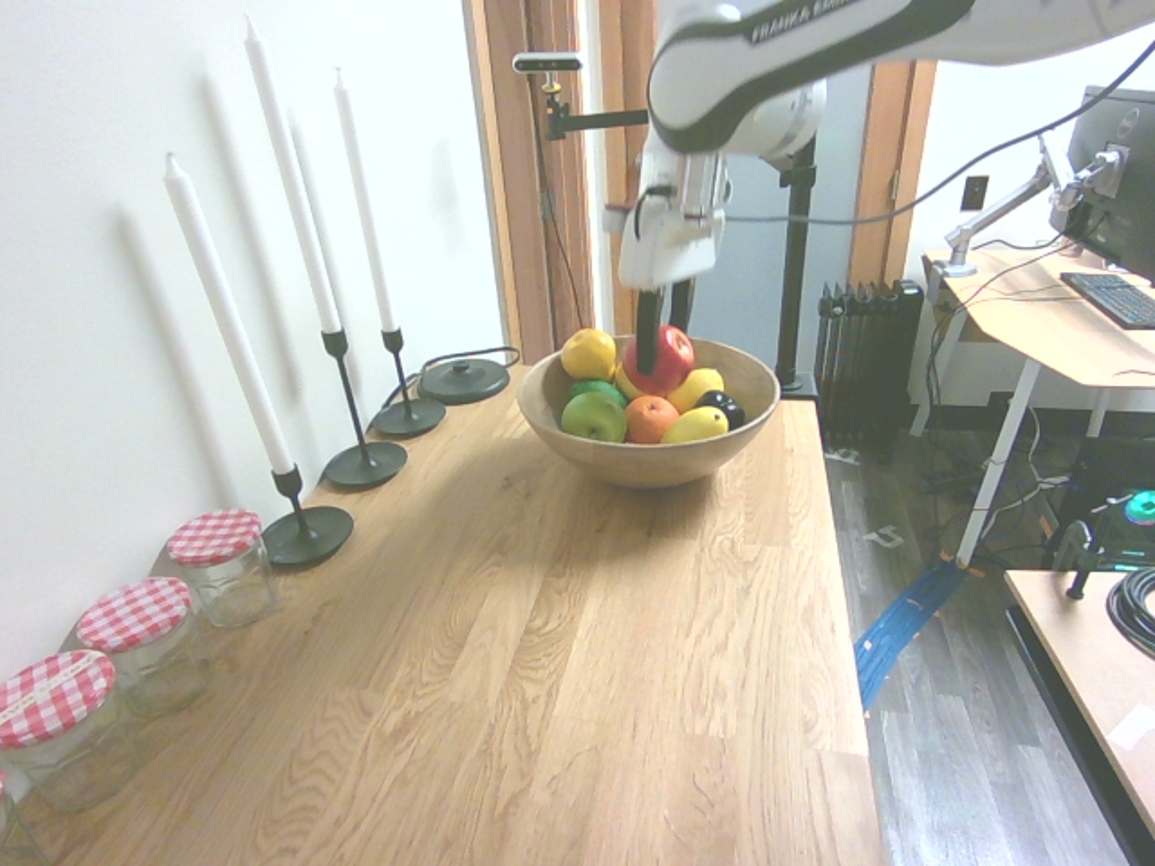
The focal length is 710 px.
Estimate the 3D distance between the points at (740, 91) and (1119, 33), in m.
0.240
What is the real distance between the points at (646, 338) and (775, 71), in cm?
29.8
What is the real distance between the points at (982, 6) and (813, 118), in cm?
18.5
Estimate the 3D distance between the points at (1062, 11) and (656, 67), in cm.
27.4
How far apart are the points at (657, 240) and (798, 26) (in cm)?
21.7
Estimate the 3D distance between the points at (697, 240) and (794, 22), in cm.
28.0
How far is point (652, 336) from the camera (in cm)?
75.4
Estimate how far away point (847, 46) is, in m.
0.487
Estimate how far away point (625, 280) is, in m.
0.693
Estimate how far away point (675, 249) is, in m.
0.722
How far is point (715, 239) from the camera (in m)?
0.818
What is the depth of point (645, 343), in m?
0.762
